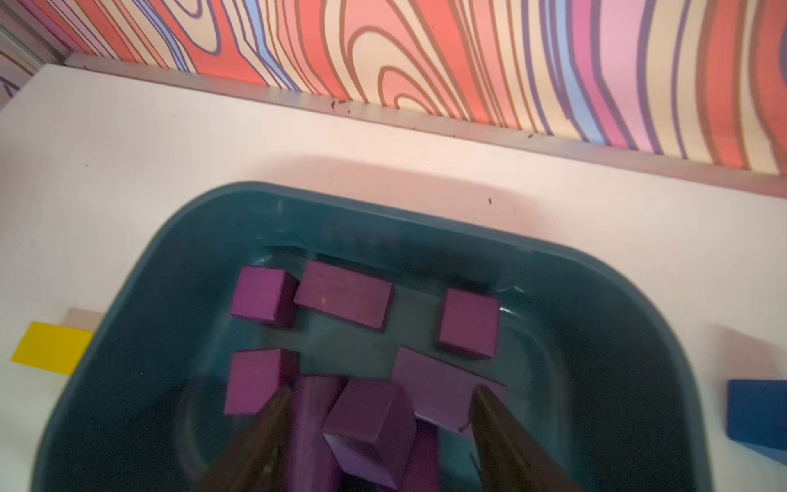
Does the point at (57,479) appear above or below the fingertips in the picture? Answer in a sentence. The point at (57,479) appears below the fingertips in the picture.
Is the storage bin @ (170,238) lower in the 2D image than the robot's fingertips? No.
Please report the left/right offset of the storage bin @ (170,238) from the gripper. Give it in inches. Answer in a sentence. The TCP must translate sideways to align with the storage bin @ (170,238), by 4.7 inches left.
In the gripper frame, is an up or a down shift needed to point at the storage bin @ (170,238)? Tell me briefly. You'd move up.
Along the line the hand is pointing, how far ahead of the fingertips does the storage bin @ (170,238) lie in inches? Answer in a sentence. The remaining forward travel before the fingers are even with the storage bin @ (170,238) is 3.0 inches.
